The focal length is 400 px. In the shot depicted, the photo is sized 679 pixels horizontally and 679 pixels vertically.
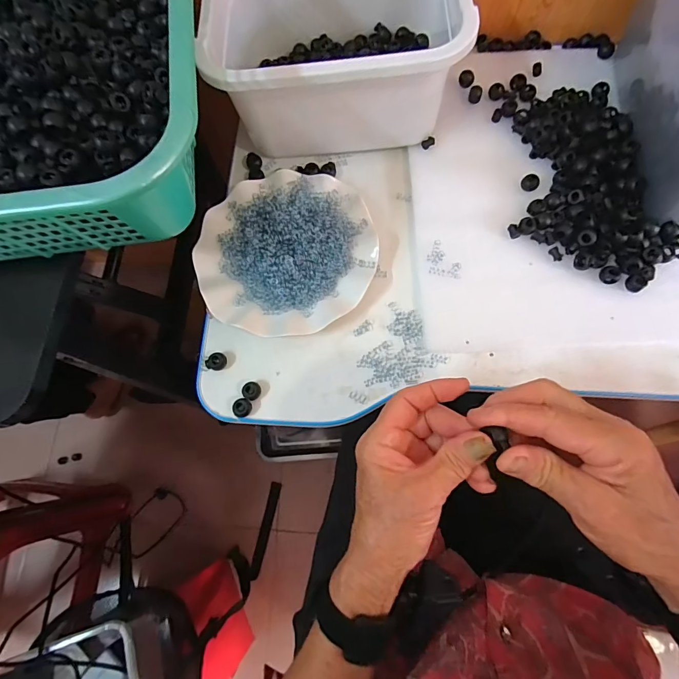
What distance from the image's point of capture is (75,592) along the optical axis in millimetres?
812

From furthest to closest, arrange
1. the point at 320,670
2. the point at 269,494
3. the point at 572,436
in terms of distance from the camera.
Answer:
1. the point at 269,494
2. the point at 320,670
3. the point at 572,436

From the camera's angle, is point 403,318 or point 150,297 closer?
point 403,318

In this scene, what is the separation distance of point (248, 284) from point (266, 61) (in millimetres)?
300

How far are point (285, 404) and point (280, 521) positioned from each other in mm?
699

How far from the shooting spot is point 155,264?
0.548 meters

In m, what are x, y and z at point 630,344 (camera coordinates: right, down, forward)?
(0.280, 0.005, 0.382)

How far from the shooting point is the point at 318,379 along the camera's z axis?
0.387 metres

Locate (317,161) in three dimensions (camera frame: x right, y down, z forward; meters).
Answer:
(-0.026, -0.210, 0.467)

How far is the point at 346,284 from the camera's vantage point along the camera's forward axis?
1.304 ft

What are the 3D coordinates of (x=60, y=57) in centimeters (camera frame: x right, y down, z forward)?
(-21.4, -21.7, 30.4)

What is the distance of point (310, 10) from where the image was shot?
45.3 cm

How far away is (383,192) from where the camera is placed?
0.447 meters

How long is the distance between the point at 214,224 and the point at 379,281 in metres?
0.184

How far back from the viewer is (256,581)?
0.909 metres

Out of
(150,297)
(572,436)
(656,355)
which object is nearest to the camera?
(572,436)

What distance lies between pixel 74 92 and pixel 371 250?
0.922 ft

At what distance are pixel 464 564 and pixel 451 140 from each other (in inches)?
18.02

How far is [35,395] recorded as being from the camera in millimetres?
298

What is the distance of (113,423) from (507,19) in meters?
1.159

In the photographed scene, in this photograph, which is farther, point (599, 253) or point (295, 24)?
point (295, 24)

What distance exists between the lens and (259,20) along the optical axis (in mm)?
452
